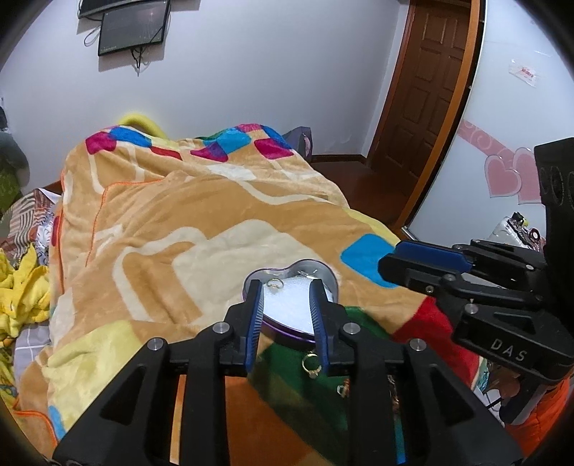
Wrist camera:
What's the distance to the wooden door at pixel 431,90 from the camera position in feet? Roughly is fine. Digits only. 4
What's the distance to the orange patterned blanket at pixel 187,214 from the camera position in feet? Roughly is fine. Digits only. 1
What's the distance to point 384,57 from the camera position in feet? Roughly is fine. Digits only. 5
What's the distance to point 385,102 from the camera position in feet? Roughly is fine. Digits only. 5
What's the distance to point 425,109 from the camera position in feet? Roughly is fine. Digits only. 4
